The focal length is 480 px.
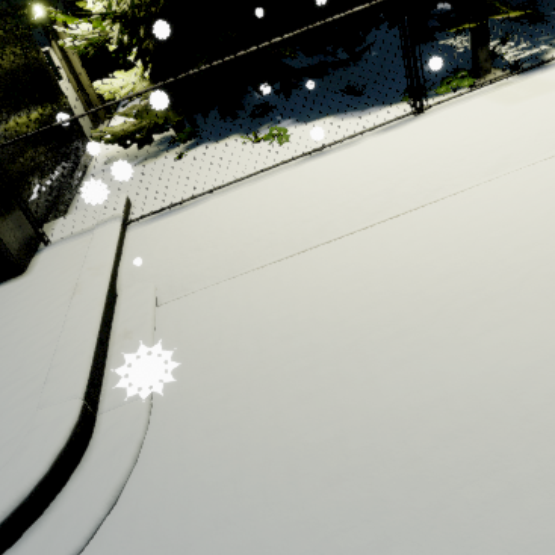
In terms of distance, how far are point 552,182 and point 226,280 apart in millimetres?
3079

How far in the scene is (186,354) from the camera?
387 cm

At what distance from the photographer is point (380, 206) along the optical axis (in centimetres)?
486

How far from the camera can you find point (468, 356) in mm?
2985

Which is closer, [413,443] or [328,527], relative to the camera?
[328,527]

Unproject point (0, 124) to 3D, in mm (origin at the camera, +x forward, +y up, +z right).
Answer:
(7043, 2206, -4008)

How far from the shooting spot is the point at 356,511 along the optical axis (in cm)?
238

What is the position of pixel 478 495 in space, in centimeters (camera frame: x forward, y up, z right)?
(227, -103, 95)

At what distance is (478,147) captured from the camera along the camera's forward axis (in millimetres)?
5081

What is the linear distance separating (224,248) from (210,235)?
351 mm

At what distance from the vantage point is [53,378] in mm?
3655

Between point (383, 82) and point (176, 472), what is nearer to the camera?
point (176, 472)

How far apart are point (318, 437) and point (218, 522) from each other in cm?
71

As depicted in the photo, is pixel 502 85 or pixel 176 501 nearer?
pixel 176 501

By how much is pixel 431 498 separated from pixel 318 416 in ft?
2.70

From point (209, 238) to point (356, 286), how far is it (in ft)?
6.44

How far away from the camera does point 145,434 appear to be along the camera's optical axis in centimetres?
325

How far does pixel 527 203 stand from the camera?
414cm

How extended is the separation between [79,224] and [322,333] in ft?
14.3

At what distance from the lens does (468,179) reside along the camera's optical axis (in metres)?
4.83

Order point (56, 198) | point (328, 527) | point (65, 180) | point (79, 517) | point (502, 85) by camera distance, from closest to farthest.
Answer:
1. point (328, 527)
2. point (79, 517)
3. point (502, 85)
4. point (56, 198)
5. point (65, 180)

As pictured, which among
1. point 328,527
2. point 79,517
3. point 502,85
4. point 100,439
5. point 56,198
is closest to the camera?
point 328,527

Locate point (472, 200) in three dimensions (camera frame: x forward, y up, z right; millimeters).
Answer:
(4453, 706, 1787)
